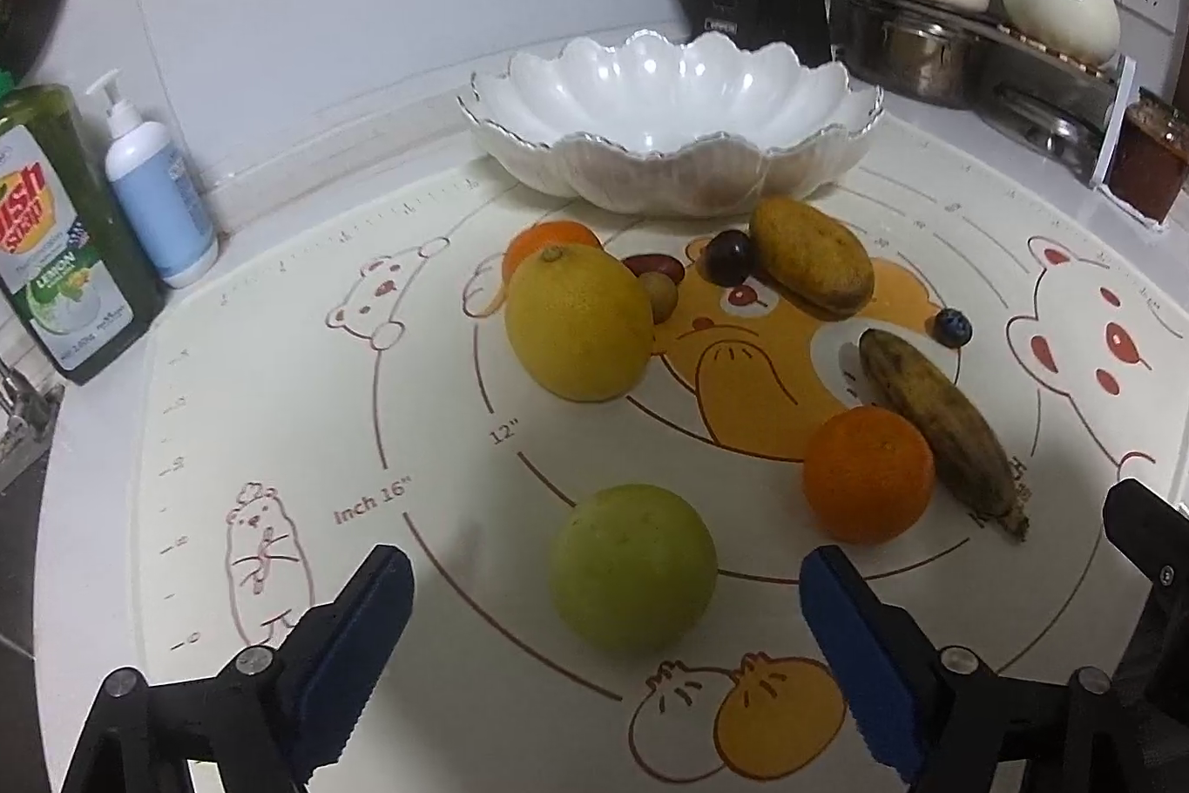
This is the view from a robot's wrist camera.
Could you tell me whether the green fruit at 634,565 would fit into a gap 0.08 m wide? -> Yes
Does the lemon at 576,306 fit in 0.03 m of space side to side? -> No
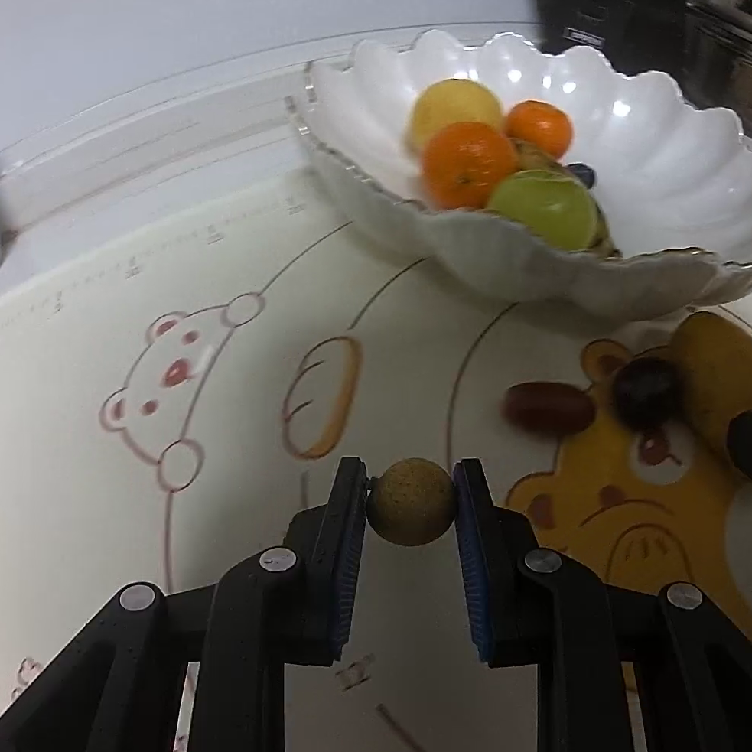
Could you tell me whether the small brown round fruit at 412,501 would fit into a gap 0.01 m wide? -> No
